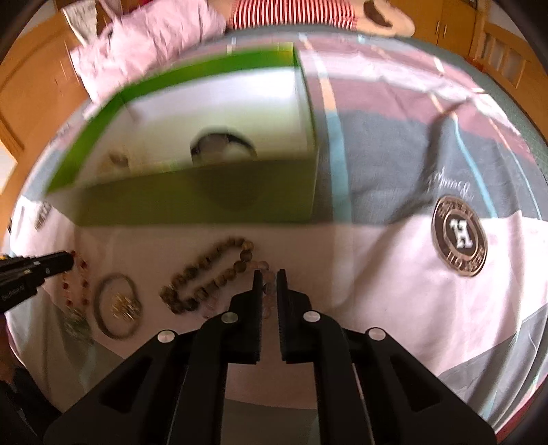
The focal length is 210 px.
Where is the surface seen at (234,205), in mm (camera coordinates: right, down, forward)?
(-24, -11, 137)

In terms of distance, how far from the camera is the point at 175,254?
15.5cm

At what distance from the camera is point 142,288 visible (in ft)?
0.471

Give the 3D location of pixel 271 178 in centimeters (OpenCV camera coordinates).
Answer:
(0.0, -2.4, 11.1)

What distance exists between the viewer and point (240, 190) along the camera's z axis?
0.122m

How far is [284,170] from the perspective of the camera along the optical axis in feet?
0.346

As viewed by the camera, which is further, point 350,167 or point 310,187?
point 350,167

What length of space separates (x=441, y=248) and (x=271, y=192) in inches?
5.79

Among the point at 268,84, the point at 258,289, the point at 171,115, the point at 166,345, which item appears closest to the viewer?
the point at 166,345

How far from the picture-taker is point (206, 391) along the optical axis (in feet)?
0.133

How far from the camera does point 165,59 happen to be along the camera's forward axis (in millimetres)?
439

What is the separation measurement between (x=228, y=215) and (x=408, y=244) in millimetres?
136

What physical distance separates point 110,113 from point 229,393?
36.5 centimetres

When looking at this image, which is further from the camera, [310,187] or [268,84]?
[268,84]

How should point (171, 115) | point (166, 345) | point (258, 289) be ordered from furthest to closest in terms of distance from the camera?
point (171, 115)
point (258, 289)
point (166, 345)

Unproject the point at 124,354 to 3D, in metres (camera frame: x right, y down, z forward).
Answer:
(-0.121, 0.109, 0.116)

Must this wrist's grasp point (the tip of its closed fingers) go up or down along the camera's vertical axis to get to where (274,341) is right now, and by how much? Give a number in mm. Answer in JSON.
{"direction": "down", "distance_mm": 39}

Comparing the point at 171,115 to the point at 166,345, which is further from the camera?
the point at 171,115

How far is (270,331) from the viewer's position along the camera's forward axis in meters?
0.124

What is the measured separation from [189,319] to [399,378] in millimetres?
133

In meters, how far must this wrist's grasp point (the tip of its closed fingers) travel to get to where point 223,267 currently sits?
0.040

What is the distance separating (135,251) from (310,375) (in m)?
0.171

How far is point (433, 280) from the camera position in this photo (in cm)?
12.2

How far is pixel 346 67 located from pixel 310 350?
0.419 m

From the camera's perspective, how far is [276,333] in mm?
122

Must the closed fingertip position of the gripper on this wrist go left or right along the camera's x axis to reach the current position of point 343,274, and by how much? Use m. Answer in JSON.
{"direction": "right", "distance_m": 0.048}

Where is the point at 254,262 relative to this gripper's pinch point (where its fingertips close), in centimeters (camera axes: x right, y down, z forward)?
(-1.2, -0.9, 1.7)
